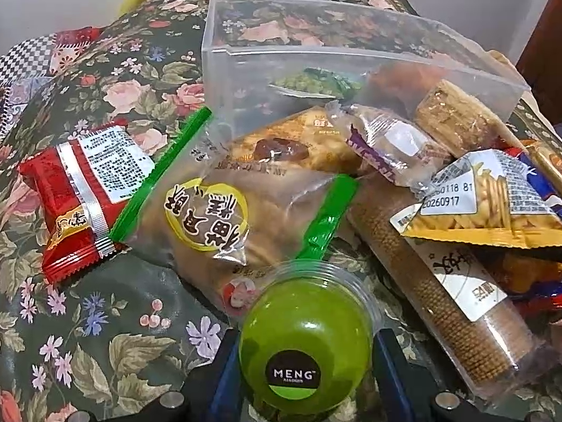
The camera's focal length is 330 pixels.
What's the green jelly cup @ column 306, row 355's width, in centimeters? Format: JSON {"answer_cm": 4.3}
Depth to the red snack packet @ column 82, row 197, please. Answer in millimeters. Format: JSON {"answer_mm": 143}
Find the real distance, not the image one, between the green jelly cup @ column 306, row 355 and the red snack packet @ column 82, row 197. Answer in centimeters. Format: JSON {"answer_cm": 14.5}
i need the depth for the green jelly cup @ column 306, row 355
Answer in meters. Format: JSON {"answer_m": 0.094}
